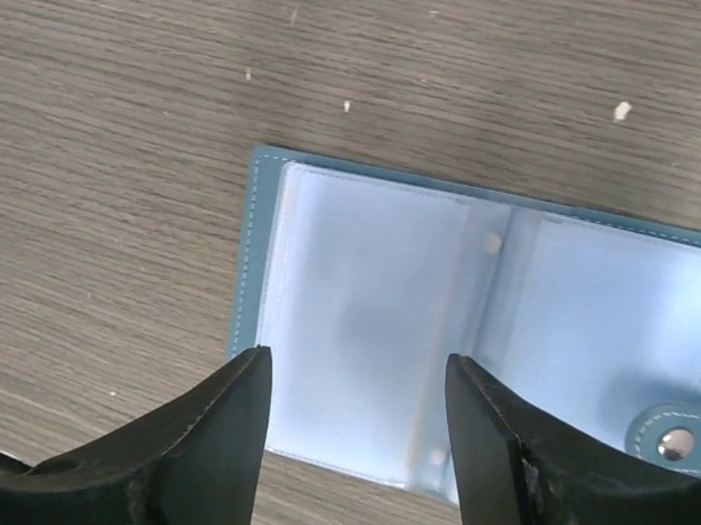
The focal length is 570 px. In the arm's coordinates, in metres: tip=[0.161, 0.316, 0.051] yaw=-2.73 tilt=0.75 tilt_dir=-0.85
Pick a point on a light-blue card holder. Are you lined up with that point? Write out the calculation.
Light-blue card holder: at (404, 269)
Where the gripper would land if lowered straight down: (383, 339)
Offset right in the image: about 0.006 m
Offset up in the image: about 0.022 m
Image right, in the arm's axes = (cos(yaw), sin(yaw)) = (cos(-2.73), sin(-2.73)) = (-0.916, -0.400)
Image up, in the arm's axes = (-sin(yaw), cos(yaw)) = (0.400, -0.916)
Move = offset right * image right + offset up * image up = 0.006 * (-0.916, -0.400) + 0.022 * (0.400, -0.916) = (0.003, -0.023) m
Target = tip + move = (0.161, 0.316) + (0.003, -0.023) = (0.164, 0.293) m
Distance to move = sqrt(0.003^2 + (-0.023)^2) = 0.023 m
Lined up (within 0.02 m)? 0.023 >= 0.02, so no
